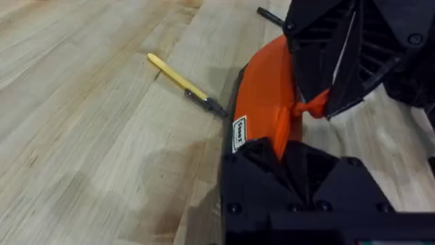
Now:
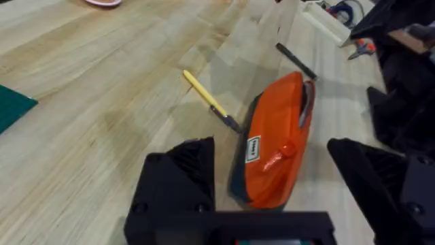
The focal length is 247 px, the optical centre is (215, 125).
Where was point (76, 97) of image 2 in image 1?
[10, 107]
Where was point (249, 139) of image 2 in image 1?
[234, 123]
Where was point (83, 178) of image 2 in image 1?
[23, 210]
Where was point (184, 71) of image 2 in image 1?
[149, 55]
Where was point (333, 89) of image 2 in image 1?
hidden
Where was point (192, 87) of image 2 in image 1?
[161, 72]
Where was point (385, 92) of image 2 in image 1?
hidden
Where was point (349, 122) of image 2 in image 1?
hidden
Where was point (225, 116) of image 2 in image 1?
[204, 99]
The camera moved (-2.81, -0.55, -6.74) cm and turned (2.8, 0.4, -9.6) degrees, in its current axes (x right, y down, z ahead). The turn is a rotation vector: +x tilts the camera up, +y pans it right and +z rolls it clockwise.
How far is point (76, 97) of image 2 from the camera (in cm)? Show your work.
In image 1: (10, 107)
Lens distortion: small
With the camera's turn undone = (10, 107) rotated by (-2.8, -0.4, 9.6) degrees = (13, 85)
Parallax in x = 13 - 76 = -63 px
Pixels from centre = 13 - 215 = -202 px
Depth = (focal length * move right - pixels from centre * move ahead) / parallax = (247 * (-2.81) - (-202) * (-6.74)) / (-63) = (-694.07 - 1361.48) / (-63) = -2055.55 / (-63) = 32.6 cm
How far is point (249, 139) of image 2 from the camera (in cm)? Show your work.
In image 1: (234, 123)
Lens distortion: small
With the camera's turn undone = (234, 123) rotated by (-2.8, -0.4, 9.6) degrees = (231, 138)
Parallax in x = 231 - 249 = -18 px
Pixels from centre = 231 - 215 = 16 px
Depth = (focal length * move right - pixels from centre * move ahead) / parallax = (247 * (-2.81) - 16 * (-6.74)) / (-18) = (-694.07 - (-107.84)) / (-18) = -586.23 / (-18) = 32.6 cm
